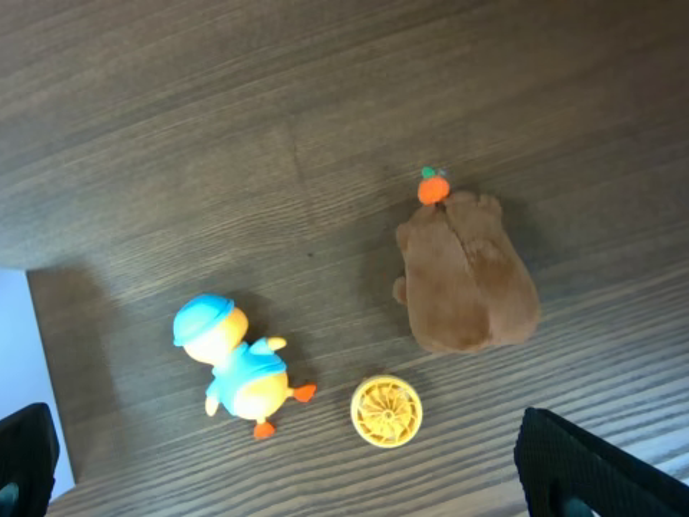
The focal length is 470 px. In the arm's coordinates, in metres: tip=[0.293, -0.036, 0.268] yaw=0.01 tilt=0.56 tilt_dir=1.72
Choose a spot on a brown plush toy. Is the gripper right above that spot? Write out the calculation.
Brown plush toy: at (464, 289)
Going straight down, the gripper lands at: (322, 345)
Error right in the image ≈ 0.089 m
Error up in the image ≈ 0.040 m
Image right, in the arm's axes = (cos(yaw), sin(yaw)) = (cos(0.01), sin(0.01)) = (1.000, 0.010)
Image up, in the arm's axes = (-sin(yaw), cos(yaw)) = (-0.010, 1.000)
Move = error right × image right + error up × image up = 0.089 × (1.000, 0.010) + 0.040 × (-0.010, 1.000) = (0.089, 0.041) m
Target = tip + move = (0.293, -0.036) + (0.089, 0.041) = (0.382, 0.005) m
Length of the move = √(0.089² + 0.041²) = 0.098 m
Lined up (within 0.02 m)? 0.098 ≥ 0.02, so no
